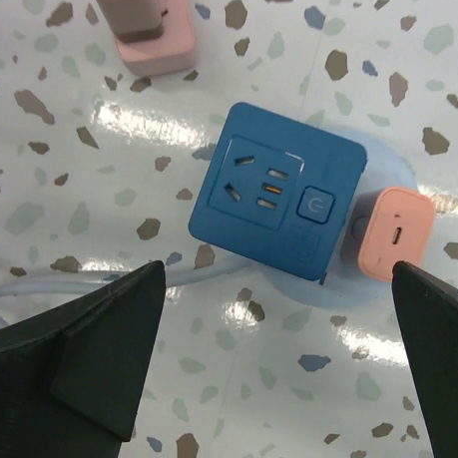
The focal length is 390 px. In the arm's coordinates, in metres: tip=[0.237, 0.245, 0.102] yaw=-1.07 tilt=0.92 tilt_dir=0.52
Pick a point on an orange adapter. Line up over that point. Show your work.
Orange adapter: at (391, 223)
Spot straight below the gripper: (278, 269)
Gap right in the picture ≈ 0.050 m
Gap up in the picture ≈ 0.020 m
Picture right, in the arm's axes = (cos(yaw), sin(yaw)) = (cos(-1.07), sin(-1.07)) = (0.480, -0.877)
Picture up, in the arm's axes = (-sin(yaw), cos(yaw)) = (0.877, 0.480)
Move = gap right · picture right + gap up · picture up = 0.050 · (0.480, -0.877) + 0.020 · (0.877, 0.480) = (0.042, -0.034) m
New position = tip + move = (0.237, 0.245) + (0.042, -0.034) = (0.279, 0.211) m
Distance to move = √(0.042² + (-0.034)²) = 0.054 m
Already lined up (within 0.02 m)? 0.054 ≥ 0.02, so no
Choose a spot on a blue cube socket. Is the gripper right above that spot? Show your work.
Blue cube socket: at (280, 179)
Spot straight below the gripper: (278, 269)
Gap right in the picture ≈ 0.001 m
Gap up in the picture ≈ 0.036 m
Picture right, in the arm's axes = (cos(yaw), sin(yaw)) = (cos(-1.07), sin(-1.07)) = (0.480, -0.877)
Picture up, in the arm's axes = (-sin(yaw), cos(yaw)) = (0.877, 0.480)
Move = gap right · picture right + gap up · picture up = 0.001 · (0.480, -0.877) + 0.036 · (0.877, 0.480) = (0.032, 0.016) m
New position = tip + move = (0.237, 0.245) + (0.032, 0.016) = (0.269, 0.261) m
Distance to move = √(0.032² + 0.016²) = 0.036 m
Lined up (within 0.02 m)? 0.036 ≥ 0.02, so no
